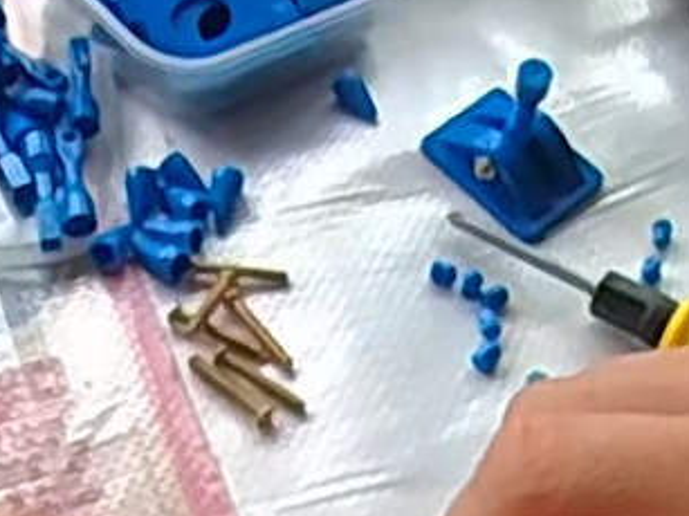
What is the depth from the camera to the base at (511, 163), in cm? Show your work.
Edges: (477, 98), (570, 220)
Actual size across the line of sight ≈ 4.3 cm
Apparent size = √((570 − 477)² + (220 − 98)²) = 153 px
Focal length ≈ 1530 px
Depth = focal length × actual size ÷ apparent size = 1530 × 4.3 ÷ 153 = 43.0 cm
